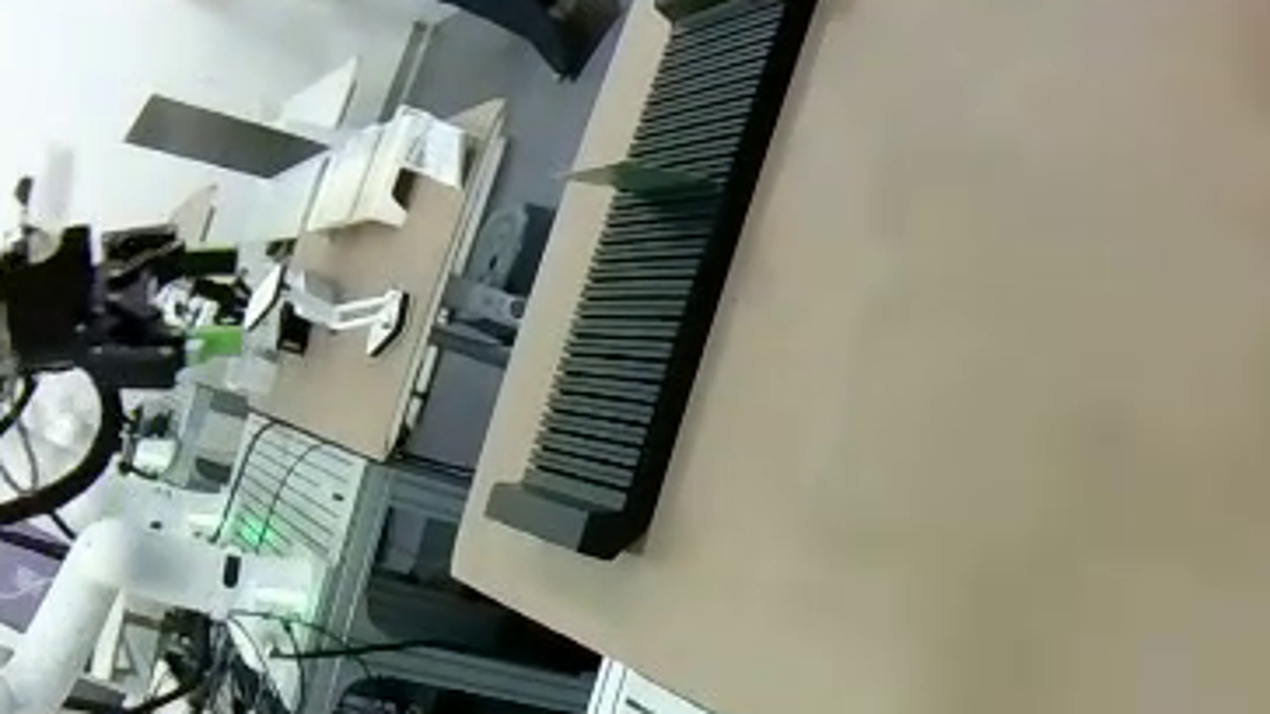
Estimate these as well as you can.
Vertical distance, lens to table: 44.4 cm
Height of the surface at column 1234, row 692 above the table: 0.0 cm
